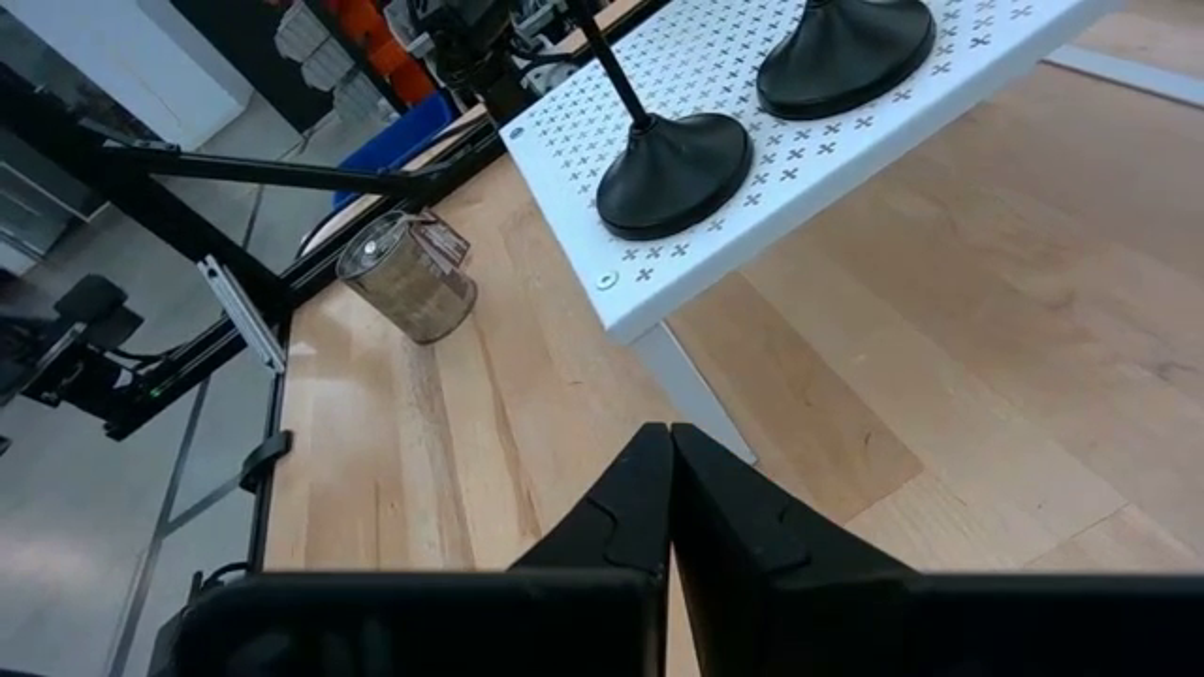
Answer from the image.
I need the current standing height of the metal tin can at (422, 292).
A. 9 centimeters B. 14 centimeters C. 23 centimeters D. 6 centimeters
A. 9 centimeters
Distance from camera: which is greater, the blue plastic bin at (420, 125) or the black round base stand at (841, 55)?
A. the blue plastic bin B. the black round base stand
A. the blue plastic bin
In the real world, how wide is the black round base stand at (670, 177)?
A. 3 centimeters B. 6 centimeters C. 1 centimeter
B. 6 centimeters
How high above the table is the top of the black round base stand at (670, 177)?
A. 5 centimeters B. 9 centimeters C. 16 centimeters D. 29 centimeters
C. 16 centimeters
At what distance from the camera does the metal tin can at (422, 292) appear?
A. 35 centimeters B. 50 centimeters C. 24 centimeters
B. 50 centimeters
